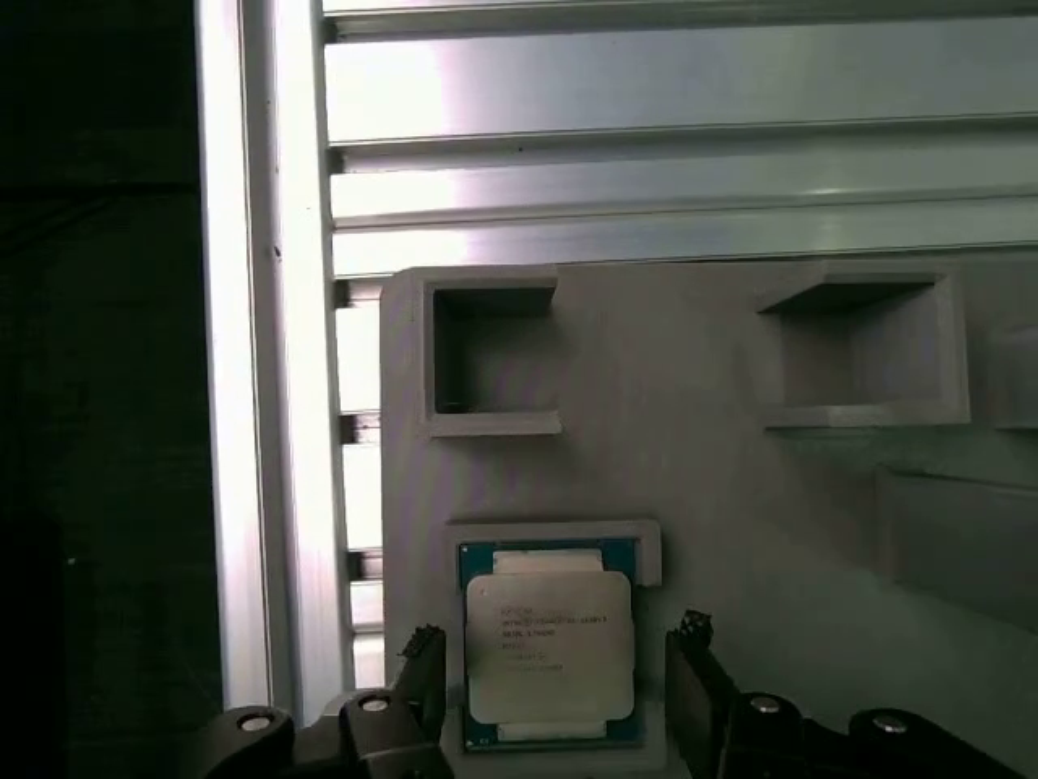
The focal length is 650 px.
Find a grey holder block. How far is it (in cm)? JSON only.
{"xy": [866, 341], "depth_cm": 17.5}
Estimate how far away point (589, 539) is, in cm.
16.9
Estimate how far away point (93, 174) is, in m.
1.014
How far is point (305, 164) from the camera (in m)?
0.190
